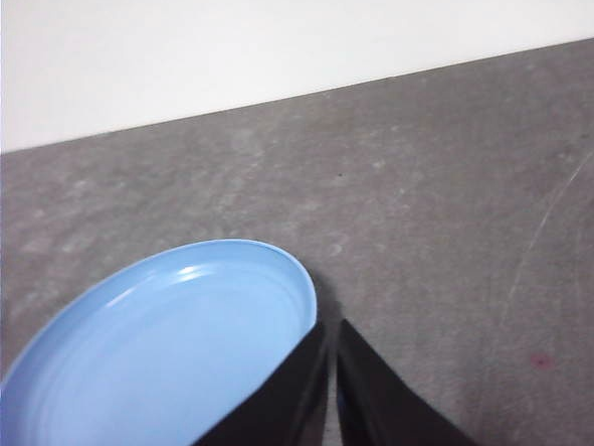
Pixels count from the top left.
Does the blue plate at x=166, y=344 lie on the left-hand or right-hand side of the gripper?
left
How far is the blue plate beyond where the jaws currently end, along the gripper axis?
approx. 16.0 cm
